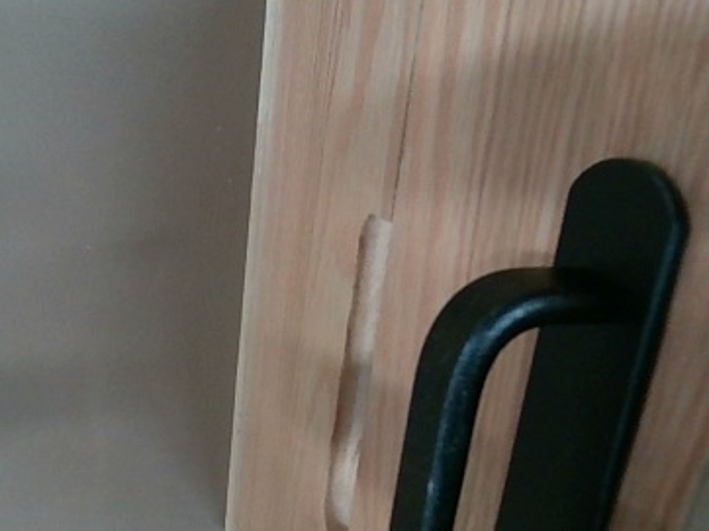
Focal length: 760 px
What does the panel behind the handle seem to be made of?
It seems to be made of wood, with visible grain.
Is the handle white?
No, it's black.
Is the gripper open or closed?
Can't tell; no gripper is visible.
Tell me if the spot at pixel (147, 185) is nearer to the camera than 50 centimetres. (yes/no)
Yes
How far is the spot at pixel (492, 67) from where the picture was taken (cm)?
Maybe 18.5 centimetres.
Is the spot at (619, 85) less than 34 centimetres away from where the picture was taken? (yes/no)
Yes
